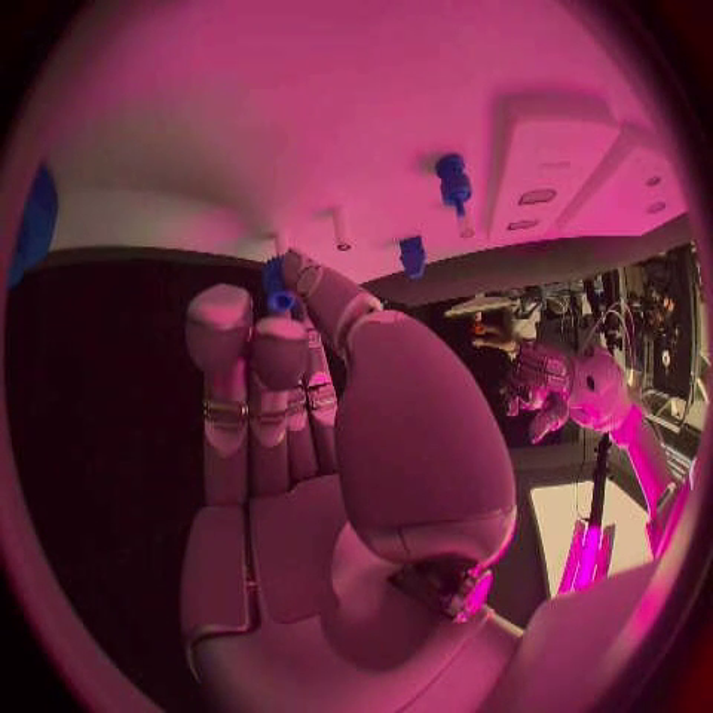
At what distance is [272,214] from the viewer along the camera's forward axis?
9.1 centimetres

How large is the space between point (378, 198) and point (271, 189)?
5.5cm

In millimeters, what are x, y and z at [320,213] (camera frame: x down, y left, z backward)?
(-64, 18, -100)

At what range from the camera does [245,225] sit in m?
0.093

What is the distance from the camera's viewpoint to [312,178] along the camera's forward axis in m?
0.074

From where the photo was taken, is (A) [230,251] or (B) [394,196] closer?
(B) [394,196]

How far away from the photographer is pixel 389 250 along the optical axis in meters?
0.168

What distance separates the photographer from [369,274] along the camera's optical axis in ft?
0.765

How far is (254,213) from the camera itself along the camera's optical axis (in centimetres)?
8.5

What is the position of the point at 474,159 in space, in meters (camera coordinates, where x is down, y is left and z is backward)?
(-0.072, -0.056, -0.064)

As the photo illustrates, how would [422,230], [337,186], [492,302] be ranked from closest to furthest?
[337,186] → [422,230] → [492,302]

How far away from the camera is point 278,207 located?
0.285 ft

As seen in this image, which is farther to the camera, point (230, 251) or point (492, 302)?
point (492, 302)

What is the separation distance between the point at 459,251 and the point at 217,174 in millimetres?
213

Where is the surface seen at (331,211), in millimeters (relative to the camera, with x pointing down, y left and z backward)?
(-66, 11, -101)

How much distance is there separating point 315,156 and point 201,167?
0.145 feet

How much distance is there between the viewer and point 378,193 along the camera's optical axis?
9.1 cm

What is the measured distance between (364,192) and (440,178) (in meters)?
0.038

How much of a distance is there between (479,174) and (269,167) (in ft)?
0.323

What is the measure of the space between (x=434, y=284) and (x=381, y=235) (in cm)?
24.2

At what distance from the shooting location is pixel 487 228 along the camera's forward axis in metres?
0.120

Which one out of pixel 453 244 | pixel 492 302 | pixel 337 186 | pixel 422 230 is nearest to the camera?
pixel 337 186

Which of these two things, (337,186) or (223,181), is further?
(337,186)
